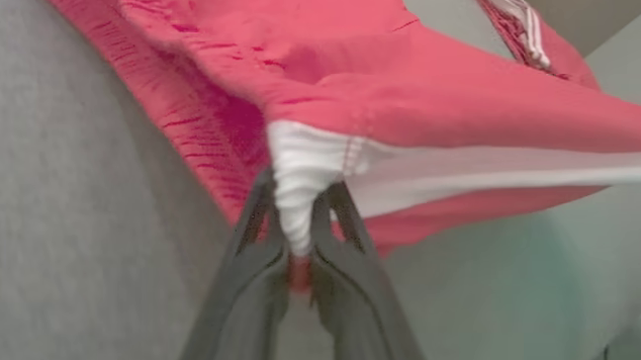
Depth estimate for the spot at pixel (6, 0), please. Use m. Reply in plain English.
=> From where the picture was taken, the spot at pixel (6, 0) is about 0.178m away.
what depth is the spot at pixel (126, 180) at
Use m. Reply in plain English.
=> The distance between the lens and the spot at pixel (126, 180) is 0.175m.
camera to the spot at pixel (157, 71) distance pls
Use m. Reply in plain English.
=> Looking through the camera, the spot at pixel (157, 71) is about 0.175m away.
